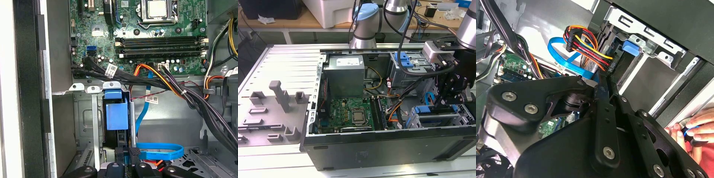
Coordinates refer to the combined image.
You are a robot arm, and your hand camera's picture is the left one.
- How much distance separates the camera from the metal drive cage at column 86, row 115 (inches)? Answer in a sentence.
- From the lens, the metal drive cage at column 86, row 115 is about 12.5 inches away.
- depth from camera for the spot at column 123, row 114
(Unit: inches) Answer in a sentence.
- The camera sees the spot at column 123, row 114 at a depth of 6.3 inches.
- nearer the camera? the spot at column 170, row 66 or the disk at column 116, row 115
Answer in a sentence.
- Weighing the spot at column 170, row 66 against the disk at column 116, row 115 for camera distance, the nearer is the disk at column 116, row 115.
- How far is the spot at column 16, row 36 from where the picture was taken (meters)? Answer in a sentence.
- The spot at column 16, row 36 has a depth from the camera of 0.141 meters.
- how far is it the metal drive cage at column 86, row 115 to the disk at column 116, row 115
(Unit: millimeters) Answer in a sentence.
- The distance separating the metal drive cage at column 86, row 115 and the disk at column 116, row 115 is roughly 171 millimeters.
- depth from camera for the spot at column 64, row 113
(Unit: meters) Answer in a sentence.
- Relative to the camera, the spot at column 64, row 113 sits at a depth of 0.253 meters.
